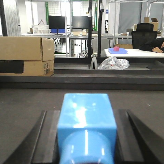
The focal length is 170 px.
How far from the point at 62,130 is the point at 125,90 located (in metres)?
0.879

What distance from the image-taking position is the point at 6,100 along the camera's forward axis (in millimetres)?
838

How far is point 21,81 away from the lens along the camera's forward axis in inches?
37.82

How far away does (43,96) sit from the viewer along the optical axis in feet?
2.873

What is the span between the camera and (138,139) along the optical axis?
0.082 meters

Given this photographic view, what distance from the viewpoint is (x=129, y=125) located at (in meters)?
0.092

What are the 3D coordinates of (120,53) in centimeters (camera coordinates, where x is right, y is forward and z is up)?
(48.4, 212.3, 36.6)

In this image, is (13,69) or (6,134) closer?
(6,134)

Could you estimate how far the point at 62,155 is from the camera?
7.7cm

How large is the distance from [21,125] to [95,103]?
60.4cm

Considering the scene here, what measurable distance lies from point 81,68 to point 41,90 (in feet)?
2.466

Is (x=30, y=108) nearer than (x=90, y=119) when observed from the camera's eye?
No

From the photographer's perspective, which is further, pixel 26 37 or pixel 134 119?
pixel 26 37

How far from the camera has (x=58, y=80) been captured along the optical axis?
943mm

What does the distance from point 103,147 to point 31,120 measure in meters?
0.641

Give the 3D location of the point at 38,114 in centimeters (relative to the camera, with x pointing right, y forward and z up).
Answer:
(-18.0, 70.8, -13.4)

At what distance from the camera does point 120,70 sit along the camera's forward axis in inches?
45.80
